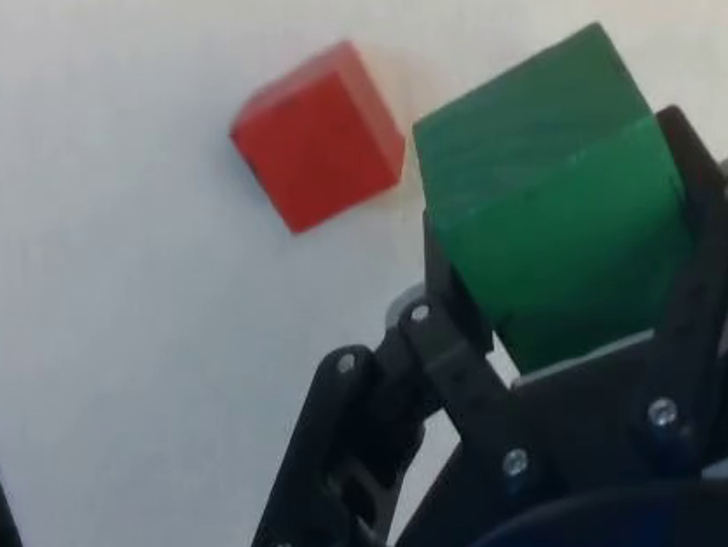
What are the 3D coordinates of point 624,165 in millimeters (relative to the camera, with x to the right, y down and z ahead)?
(46, -19, 188)

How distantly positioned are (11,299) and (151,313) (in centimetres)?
6.5

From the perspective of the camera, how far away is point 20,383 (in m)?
0.527

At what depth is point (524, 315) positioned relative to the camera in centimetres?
20.5

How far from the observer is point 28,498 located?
55.8cm

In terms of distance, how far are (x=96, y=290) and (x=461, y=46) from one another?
20.2 centimetres

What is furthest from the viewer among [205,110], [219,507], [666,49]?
[219,507]

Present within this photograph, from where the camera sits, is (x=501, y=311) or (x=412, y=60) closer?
(x=501, y=311)

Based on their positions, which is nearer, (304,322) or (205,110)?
(205,110)

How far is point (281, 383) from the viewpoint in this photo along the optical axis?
514mm

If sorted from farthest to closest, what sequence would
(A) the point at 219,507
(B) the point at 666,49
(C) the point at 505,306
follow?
(A) the point at 219,507
(B) the point at 666,49
(C) the point at 505,306

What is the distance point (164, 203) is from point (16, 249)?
0.075 m

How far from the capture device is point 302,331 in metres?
0.499

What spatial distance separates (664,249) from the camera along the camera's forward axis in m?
0.194

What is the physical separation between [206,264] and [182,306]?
0.085ft

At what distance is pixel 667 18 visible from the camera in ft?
1.388

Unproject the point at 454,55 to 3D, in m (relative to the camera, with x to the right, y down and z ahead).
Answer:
(0.037, -0.088, 0.437)

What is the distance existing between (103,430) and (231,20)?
218 millimetres

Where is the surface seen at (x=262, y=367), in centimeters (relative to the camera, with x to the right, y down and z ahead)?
(-4.9, 4.5, 51.1)

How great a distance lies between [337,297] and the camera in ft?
1.609

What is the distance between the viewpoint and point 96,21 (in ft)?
1.461

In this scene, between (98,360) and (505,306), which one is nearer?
(505,306)

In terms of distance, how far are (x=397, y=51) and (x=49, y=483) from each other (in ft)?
0.949
